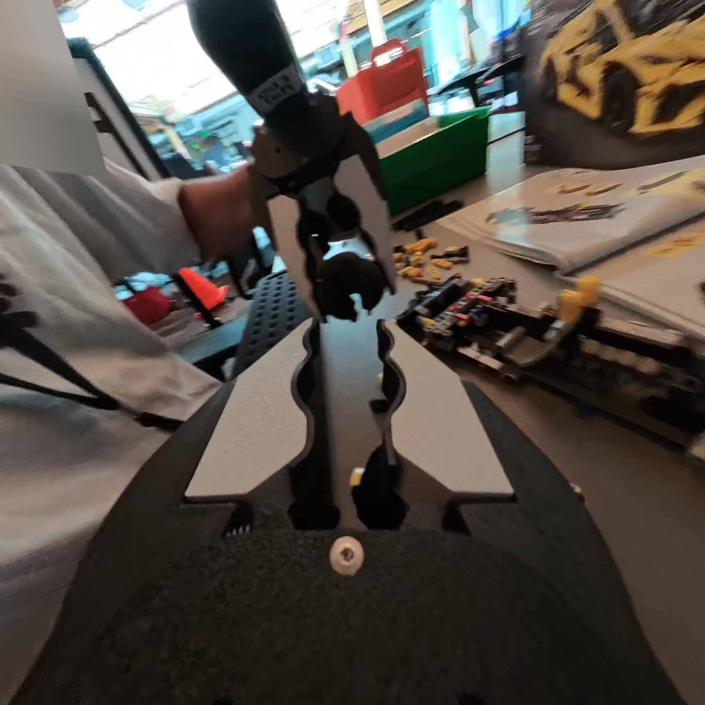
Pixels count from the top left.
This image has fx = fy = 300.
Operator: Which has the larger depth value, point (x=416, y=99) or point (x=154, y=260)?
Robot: point (x=416, y=99)
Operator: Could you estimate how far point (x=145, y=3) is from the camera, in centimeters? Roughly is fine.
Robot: 343
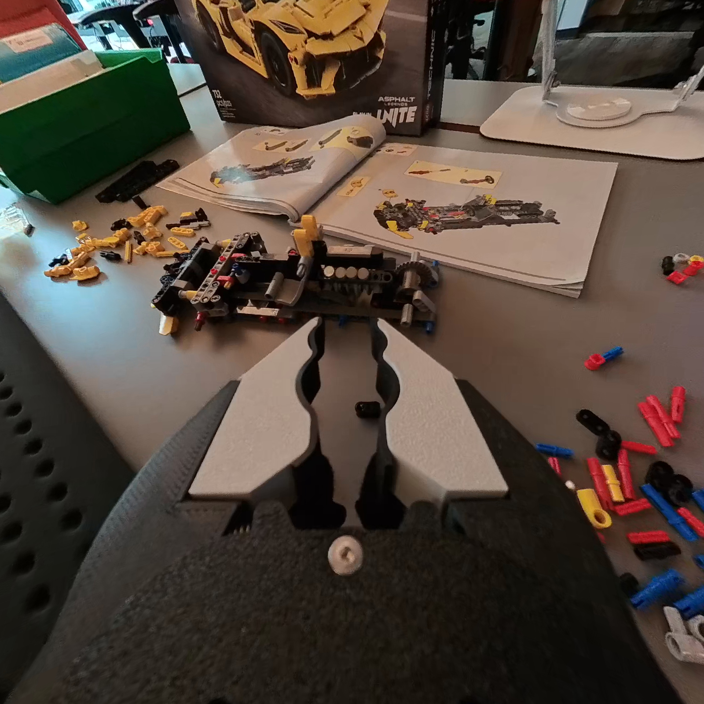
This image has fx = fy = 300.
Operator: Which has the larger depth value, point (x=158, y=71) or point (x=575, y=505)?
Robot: point (x=158, y=71)
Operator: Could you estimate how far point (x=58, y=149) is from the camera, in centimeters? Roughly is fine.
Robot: 41
